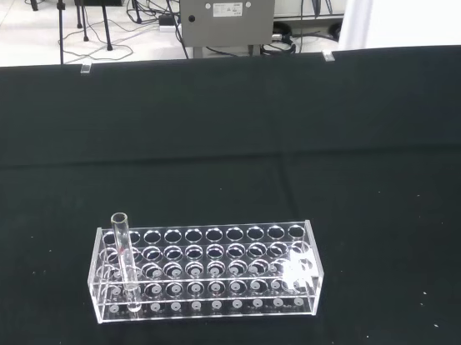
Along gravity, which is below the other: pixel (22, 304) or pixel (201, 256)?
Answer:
pixel (22, 304)
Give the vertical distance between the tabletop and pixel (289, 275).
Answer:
approx. 4.5 centimeters
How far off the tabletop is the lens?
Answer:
approx. 50.0 centimeters
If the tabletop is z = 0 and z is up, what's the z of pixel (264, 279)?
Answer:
approx. 4.3 centimeters
